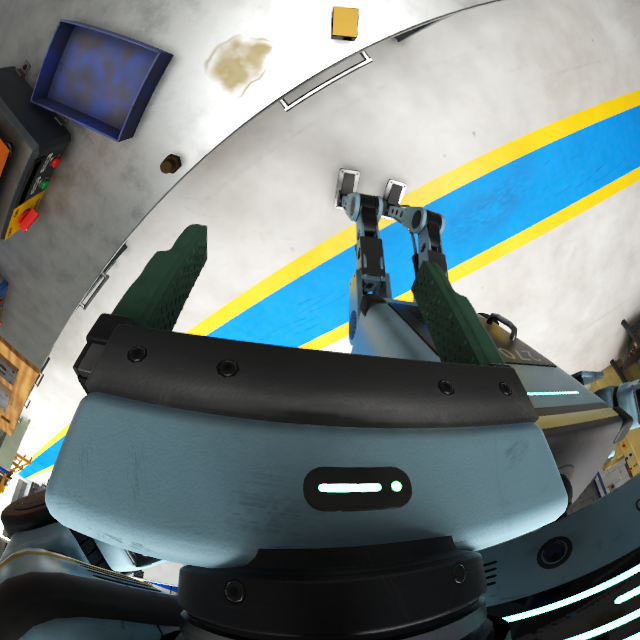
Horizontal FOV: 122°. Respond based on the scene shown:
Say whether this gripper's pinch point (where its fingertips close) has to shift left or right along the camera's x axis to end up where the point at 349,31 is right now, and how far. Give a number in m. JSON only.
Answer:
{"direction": "right", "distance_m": 0.043}

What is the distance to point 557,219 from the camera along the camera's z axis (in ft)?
4.389

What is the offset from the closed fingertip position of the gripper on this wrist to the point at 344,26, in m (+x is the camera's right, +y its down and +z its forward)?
(0.036, -0.377, 0.128)

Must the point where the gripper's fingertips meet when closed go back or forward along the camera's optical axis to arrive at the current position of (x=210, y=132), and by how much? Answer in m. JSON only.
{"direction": "forward", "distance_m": 0.251}

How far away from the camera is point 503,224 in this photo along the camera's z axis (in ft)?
4.548

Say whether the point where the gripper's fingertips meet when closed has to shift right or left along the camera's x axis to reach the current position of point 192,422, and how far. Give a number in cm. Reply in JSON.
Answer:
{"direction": "left", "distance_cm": 2.1}

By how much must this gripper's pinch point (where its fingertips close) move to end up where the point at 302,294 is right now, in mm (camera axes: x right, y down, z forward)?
(-96, -110, 1523)

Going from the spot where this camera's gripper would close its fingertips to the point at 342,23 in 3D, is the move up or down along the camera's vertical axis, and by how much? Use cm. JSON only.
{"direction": "up", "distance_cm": 38.0}

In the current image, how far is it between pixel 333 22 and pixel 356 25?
0.106 feet

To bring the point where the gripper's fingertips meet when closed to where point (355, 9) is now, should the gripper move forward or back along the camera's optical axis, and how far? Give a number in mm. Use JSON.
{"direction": "forward", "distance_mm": 108}

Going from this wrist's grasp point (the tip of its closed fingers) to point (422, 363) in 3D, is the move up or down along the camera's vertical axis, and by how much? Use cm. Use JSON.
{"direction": "down", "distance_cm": 4.3}

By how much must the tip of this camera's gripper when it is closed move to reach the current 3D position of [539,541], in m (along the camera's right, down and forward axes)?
(0.229, 0.261, 0.043)

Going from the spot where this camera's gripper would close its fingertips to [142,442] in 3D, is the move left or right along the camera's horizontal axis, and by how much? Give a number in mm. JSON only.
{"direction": "left", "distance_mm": 28}

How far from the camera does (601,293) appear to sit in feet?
5.611

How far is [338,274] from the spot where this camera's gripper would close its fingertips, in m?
1.462

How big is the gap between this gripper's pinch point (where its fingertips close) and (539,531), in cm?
35.4

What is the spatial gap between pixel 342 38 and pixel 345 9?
0.160ft

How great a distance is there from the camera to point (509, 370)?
0.077 metres

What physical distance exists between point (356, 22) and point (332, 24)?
0.111 feet

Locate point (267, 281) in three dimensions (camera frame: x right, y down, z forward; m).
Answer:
(-0.284, -0.208, 1.606)
